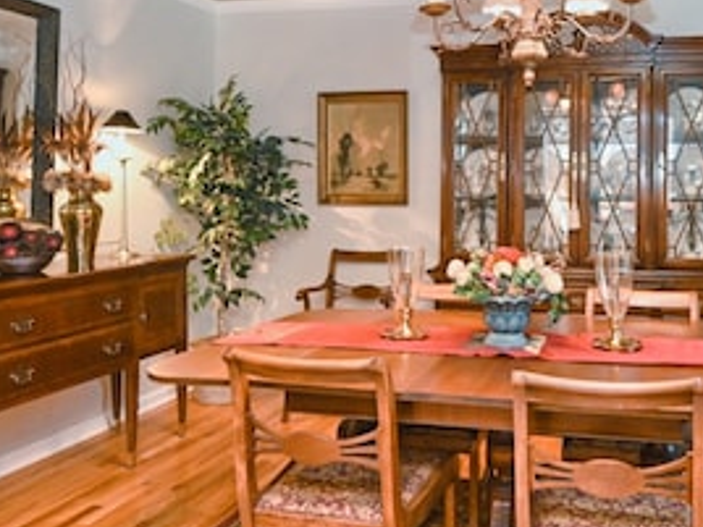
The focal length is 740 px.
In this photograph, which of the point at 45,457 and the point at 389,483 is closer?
the point at 389,483

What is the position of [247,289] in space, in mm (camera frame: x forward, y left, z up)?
(4879, 575, -141)

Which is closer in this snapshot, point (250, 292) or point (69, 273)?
point (69, 273)

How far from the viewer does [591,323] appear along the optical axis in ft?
8.04

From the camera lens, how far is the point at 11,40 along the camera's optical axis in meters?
3.70

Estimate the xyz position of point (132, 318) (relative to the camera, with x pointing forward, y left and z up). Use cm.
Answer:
(367, 92, -23)

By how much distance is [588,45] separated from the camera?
3708 millimetres

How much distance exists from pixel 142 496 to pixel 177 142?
204 centimetres

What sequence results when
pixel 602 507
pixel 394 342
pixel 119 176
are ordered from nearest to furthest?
pixel 602 507 → pixel 394 342 → pixel 119 176

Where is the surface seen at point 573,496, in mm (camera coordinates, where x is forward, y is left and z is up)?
(1951, -604, -627)

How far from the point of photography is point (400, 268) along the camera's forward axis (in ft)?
8.11

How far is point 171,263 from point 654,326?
236 cm

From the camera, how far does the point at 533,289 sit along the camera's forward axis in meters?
2.20

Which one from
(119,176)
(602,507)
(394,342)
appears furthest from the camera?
(119,176)

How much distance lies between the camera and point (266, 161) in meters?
4.58

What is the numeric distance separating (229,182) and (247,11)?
1.24 meters

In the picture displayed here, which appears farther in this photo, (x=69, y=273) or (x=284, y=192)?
(x=284, y=192)

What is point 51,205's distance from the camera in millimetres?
3999

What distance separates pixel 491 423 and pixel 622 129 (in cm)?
241

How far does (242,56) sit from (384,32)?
971 millimetres

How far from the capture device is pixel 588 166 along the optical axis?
3.76 metres

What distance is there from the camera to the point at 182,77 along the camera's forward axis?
4722 millimetres

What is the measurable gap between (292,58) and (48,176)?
1.73m
